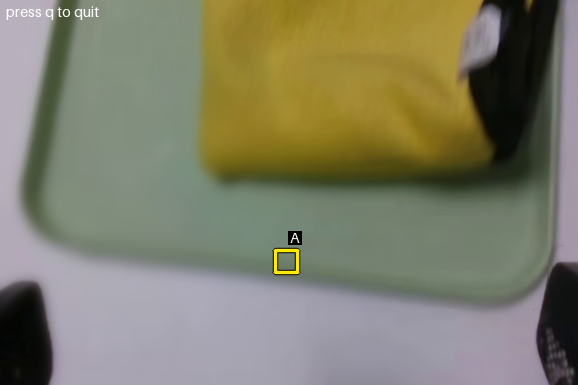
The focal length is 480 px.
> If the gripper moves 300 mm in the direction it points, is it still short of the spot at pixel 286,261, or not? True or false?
false
